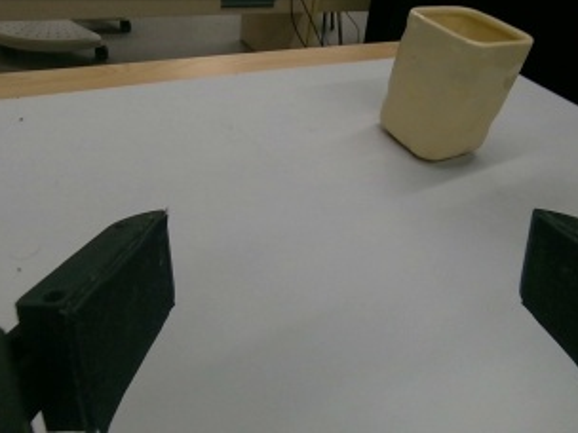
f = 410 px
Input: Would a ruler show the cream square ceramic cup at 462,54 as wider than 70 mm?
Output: yes
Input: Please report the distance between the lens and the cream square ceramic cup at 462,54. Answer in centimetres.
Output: Maybe 29.9 cm.
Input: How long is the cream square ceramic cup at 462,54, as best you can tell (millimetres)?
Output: That's around 135 mm.
